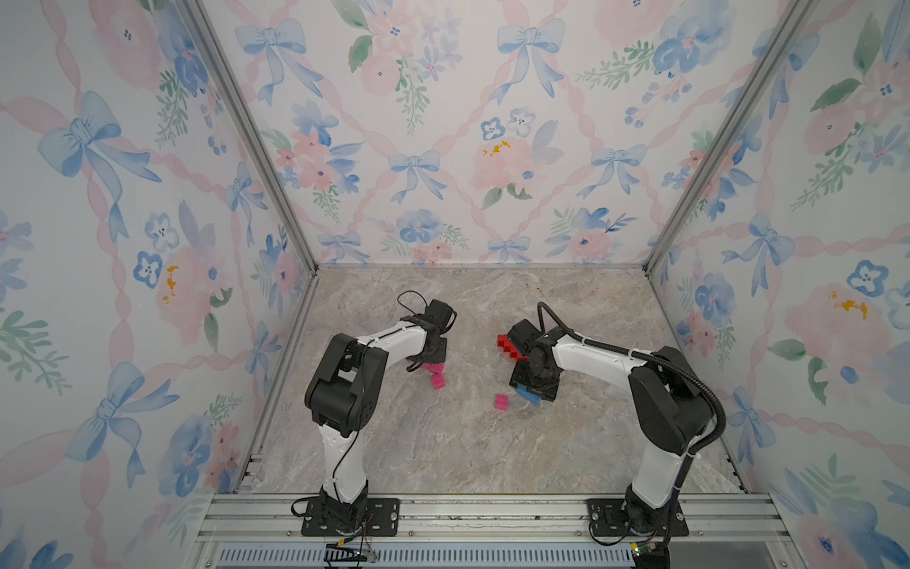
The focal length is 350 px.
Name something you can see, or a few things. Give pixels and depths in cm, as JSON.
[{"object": "aluminium corner post", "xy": [305, 249], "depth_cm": 118.3}]
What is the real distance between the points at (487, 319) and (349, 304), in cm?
44.3
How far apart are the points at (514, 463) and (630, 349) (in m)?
0.436
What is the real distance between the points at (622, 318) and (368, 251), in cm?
86.2
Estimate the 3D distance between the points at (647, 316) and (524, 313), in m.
0.379
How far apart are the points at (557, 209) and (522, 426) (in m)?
0.654
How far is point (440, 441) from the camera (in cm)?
86.3
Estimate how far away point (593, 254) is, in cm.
123.4
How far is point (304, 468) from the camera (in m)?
0.822
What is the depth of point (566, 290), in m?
1.166
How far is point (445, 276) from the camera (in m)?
1.209
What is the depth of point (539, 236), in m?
1.179
